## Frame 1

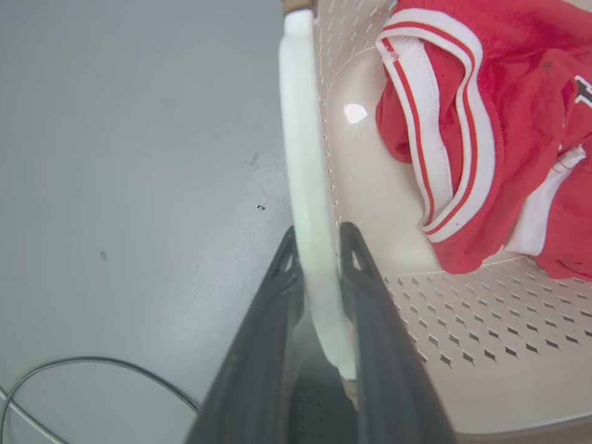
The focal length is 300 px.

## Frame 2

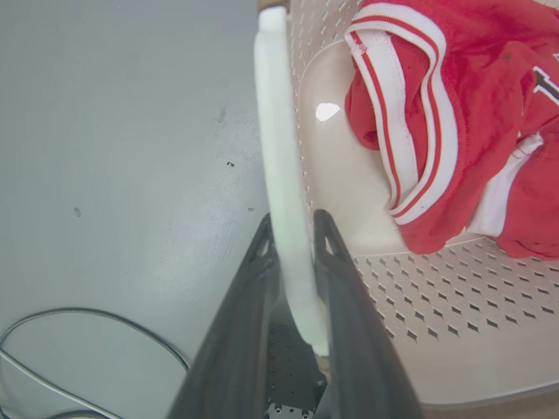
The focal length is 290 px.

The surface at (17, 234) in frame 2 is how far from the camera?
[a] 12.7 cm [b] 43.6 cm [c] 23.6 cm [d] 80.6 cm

b

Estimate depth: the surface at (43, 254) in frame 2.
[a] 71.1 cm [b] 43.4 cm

b

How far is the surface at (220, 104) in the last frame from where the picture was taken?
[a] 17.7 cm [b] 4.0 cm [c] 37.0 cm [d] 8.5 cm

c

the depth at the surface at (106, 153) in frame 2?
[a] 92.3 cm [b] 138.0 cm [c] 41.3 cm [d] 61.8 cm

c

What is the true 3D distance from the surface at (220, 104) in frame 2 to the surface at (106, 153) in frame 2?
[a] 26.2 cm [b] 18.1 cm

b

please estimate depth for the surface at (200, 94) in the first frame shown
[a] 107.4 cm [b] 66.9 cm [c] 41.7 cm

c

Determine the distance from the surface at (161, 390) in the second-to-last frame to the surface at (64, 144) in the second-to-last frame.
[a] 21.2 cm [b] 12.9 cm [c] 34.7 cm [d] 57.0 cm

c

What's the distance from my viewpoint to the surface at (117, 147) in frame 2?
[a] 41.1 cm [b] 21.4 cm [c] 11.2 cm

a

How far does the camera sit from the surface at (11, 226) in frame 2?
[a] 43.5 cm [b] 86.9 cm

a

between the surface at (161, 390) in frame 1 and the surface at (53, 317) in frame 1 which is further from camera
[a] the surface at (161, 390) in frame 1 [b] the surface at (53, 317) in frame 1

b

